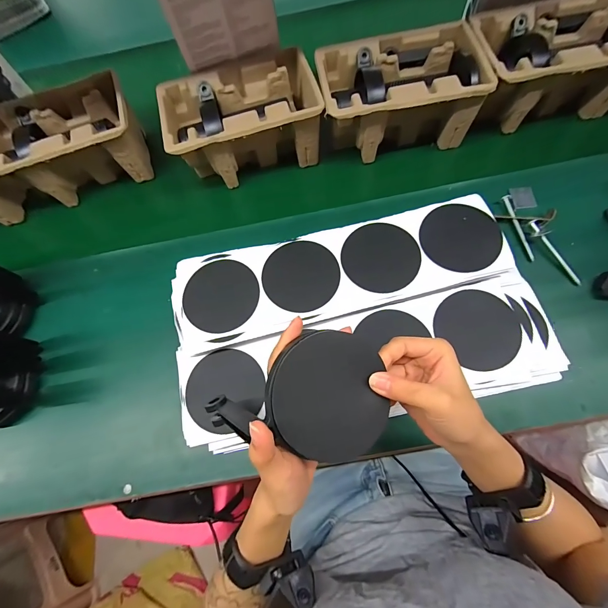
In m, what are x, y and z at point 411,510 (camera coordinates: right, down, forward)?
(0.133, 0.255, 0.398)

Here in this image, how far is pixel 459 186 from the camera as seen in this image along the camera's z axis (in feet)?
1.576

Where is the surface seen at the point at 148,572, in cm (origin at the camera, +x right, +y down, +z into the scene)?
(-45.1, 77.9, 93.0)

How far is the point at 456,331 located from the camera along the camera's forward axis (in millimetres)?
375

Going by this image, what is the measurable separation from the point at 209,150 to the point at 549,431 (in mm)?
918

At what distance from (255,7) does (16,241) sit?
0.535 meters

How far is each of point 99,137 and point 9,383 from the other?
355 millimetres

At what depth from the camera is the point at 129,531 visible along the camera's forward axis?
0.642m

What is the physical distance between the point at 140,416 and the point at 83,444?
7.7cm

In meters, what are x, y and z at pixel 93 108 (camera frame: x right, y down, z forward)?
(-0.328, -0.305, 0.501)

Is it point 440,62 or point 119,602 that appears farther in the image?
point 119,602

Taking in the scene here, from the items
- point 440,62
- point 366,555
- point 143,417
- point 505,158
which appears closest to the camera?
point 366,555

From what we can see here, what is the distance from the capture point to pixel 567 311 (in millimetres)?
410

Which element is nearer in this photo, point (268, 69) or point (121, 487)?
point (121, 487)

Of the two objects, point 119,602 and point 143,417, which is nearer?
point 143,417

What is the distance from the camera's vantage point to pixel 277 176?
0.554 meters

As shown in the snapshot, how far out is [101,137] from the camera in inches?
18.12

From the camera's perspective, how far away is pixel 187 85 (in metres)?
0.476

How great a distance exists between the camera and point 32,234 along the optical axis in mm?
563

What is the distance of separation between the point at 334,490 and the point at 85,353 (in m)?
0.403

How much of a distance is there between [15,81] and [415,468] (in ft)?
3.014

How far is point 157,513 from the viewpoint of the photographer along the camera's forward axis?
579 mm

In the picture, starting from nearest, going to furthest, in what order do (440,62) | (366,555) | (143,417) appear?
(366,555), (143,417), (440,62)
